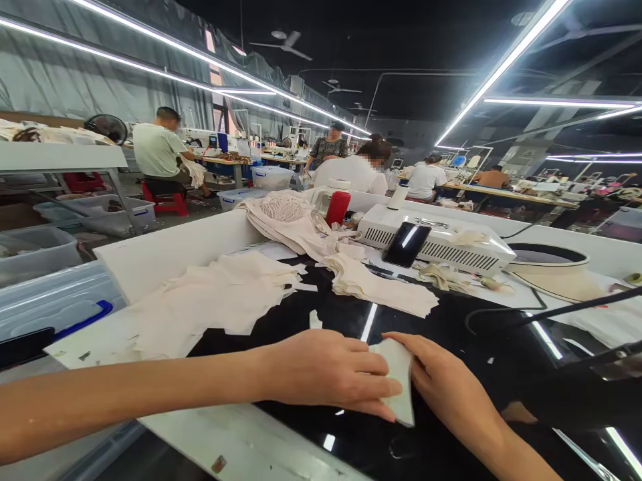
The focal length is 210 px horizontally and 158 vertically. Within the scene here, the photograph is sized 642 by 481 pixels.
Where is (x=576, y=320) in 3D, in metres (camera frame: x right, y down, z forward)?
(0.552, 0.232, 0.481)

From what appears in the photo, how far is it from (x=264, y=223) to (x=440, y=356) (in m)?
0.421

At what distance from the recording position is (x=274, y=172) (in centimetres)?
251.7

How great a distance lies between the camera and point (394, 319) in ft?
1.345

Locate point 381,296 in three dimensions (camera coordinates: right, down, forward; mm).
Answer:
(117, 146, 415)

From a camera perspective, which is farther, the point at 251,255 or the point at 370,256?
the point at 370,256

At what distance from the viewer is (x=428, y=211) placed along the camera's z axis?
76.9cm

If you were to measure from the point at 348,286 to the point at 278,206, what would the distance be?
28.4 cm

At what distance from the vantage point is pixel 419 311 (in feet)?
1.334

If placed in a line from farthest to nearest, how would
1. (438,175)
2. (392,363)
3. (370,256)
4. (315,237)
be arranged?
(438,175) → (370,256) → (315,237) → (392,363)

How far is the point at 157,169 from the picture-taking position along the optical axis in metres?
1.856

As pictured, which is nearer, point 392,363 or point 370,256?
point 392,363

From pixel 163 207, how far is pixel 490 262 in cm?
254.3

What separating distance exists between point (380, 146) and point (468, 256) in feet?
3.193

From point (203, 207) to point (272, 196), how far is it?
8.316 feet

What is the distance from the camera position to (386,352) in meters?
0.275

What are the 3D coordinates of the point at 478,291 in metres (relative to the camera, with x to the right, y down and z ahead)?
(0.371, 0.160, 0.515)

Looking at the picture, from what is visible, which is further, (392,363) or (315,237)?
(315,237)

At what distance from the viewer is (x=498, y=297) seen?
517mm

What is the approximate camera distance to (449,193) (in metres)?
3.497

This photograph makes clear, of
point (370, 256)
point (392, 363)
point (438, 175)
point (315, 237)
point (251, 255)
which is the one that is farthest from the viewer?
point (438, 175)

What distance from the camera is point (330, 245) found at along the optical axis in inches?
21.53

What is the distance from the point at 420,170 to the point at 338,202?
8.364 feet
